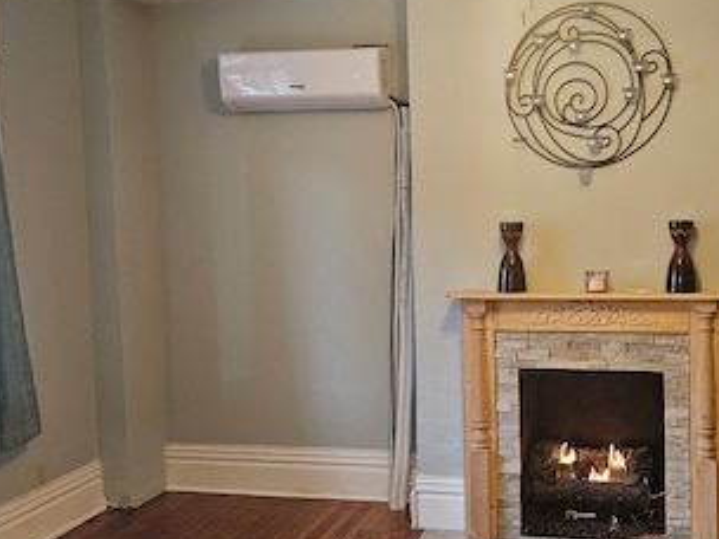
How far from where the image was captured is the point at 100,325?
4188 millimetres

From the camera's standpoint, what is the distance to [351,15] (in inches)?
160

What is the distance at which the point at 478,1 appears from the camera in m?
3.55

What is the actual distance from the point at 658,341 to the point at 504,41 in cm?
120

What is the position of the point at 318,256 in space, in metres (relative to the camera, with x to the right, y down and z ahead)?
(-0.17, -0.05, 4.21)

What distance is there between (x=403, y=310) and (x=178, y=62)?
4.73ft

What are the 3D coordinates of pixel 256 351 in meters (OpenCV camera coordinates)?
(-0.44, 0.35, 4.34)

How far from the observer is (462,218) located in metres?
3.63

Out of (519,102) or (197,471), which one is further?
(197,471)

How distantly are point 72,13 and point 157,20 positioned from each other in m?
0.38

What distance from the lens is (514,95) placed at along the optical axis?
3.53m

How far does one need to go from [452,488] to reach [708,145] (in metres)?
1.57

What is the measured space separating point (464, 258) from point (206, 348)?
4.44 ft

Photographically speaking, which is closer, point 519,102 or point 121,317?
point 519,102

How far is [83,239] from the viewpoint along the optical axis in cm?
413

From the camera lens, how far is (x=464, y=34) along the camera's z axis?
3.58 metres

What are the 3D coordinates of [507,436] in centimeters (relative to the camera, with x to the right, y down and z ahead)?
(54, 60, 356)

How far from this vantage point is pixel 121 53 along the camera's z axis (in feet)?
13.6

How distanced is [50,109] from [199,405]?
140cm

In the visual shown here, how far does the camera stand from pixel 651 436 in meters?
3.56

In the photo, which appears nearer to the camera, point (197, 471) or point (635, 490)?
point (635, 490)
